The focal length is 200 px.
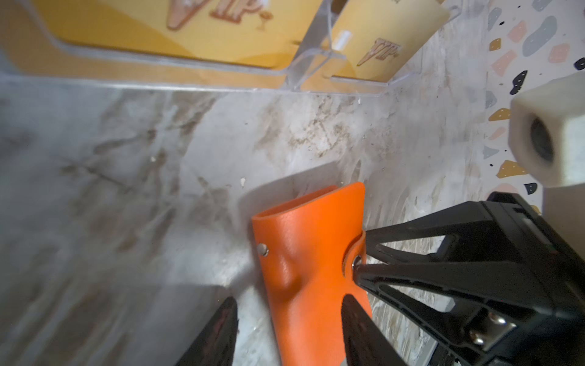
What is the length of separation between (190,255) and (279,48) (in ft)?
0.29

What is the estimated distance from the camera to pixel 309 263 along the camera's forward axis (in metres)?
0.11

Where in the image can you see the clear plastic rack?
(316, 54)

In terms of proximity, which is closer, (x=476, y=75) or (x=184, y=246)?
(x=184, y=246)

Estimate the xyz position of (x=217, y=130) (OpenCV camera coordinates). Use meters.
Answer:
(-0.031, -0.025, 0.089)

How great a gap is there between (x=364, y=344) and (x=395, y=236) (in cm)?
9.2

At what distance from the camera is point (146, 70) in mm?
68

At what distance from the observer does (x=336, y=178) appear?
0.14 meters

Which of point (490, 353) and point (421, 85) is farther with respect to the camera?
point (421, 85)

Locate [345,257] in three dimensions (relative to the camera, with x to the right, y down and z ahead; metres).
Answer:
(0.035, 0.038, 0.127)

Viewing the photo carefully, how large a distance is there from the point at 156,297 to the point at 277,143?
0.270 feet

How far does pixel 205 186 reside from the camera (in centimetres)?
8.8

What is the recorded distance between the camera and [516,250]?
106 millimetres

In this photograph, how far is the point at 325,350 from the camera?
119mm

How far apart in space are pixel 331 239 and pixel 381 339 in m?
0.05

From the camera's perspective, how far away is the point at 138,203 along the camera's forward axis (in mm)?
73

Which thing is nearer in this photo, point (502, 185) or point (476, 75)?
point (476, 75)

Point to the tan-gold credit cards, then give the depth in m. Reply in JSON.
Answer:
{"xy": [177, 28], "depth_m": 0.062}

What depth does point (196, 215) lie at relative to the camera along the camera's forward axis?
8.6 cm
